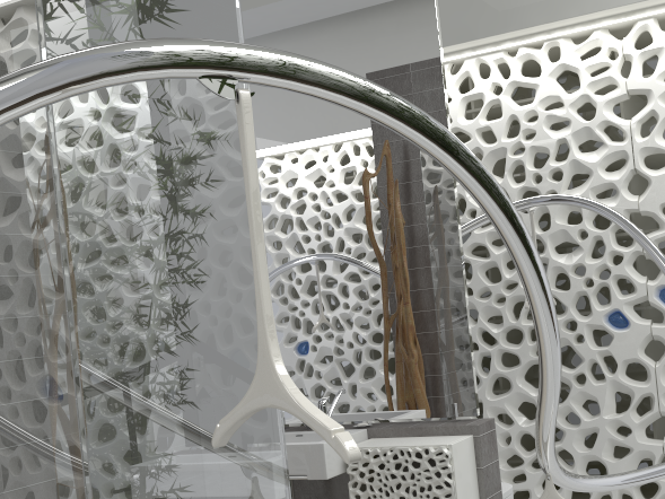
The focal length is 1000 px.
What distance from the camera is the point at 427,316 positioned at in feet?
14.4

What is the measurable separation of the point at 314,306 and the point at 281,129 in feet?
2.78

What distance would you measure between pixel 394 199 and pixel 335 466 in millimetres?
1208

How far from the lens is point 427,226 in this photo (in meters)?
4.39

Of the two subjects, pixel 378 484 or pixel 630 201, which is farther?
pixel 630 201

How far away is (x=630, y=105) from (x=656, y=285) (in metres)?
1.30

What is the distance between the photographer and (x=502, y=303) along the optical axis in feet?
21.7

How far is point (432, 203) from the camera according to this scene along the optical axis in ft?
14.4

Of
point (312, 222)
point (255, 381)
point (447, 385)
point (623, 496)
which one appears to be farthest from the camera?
point (623, 496)

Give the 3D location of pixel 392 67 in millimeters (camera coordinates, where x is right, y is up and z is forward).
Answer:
(265, 802, 4476)

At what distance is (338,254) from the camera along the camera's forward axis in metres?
4.60

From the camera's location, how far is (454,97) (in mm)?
6739

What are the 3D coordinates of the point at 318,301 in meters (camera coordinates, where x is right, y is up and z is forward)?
(-0.06, -0.25, 4.65)

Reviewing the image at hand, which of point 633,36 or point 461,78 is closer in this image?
point 633,36

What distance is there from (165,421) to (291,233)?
2.40m

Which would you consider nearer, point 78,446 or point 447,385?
point 78,446

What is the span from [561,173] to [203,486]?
4.86 meters

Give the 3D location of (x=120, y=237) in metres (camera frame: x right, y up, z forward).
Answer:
(-0.49, 0.03, 2.33)

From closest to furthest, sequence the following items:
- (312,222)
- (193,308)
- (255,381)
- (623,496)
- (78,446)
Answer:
(255,381), (78,446), (193,308), (312,222), (623,496)

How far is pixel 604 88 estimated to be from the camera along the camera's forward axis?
654 centimetres

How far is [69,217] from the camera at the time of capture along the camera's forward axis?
2.19 m

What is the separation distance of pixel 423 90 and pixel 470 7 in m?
2.08

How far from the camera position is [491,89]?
6642 millimetres
